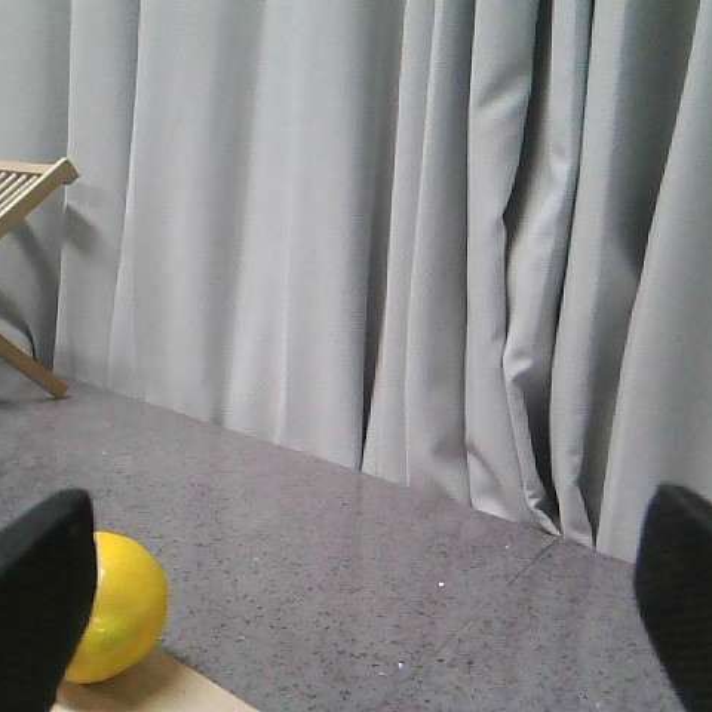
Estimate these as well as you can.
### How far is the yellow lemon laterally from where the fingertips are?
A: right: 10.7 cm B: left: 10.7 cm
B

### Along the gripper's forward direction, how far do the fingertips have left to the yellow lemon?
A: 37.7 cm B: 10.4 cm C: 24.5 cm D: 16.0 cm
D

